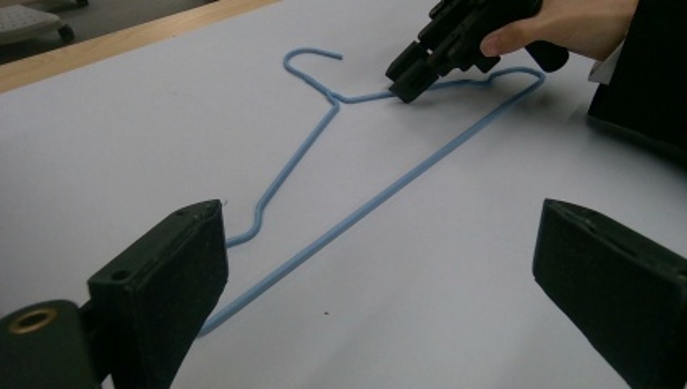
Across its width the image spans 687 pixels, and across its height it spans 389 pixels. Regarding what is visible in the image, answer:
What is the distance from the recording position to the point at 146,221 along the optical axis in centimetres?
23.2

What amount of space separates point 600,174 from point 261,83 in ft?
0.994

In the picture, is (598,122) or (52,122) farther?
(598,122)

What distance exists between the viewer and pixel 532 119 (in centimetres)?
32.0

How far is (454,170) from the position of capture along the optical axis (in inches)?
10.81

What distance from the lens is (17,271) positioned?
0.205m

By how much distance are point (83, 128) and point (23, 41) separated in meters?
1.659

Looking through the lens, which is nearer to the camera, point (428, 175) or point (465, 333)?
point (465, 333)

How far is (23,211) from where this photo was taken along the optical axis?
0.232 m

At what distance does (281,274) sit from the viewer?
21.3 cm

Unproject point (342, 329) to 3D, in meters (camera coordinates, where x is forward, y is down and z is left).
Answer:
(0.194, 0.074, 0.001)

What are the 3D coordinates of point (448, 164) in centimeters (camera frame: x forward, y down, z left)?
(27.9, -2.4, -8.3)

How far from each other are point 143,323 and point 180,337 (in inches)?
0.52

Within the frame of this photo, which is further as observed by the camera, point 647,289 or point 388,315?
point 388,315

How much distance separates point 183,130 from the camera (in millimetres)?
289

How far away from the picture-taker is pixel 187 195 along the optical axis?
24.7 cm

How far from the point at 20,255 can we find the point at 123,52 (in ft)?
0.890

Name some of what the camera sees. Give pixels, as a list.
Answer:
- hanger (381,195)
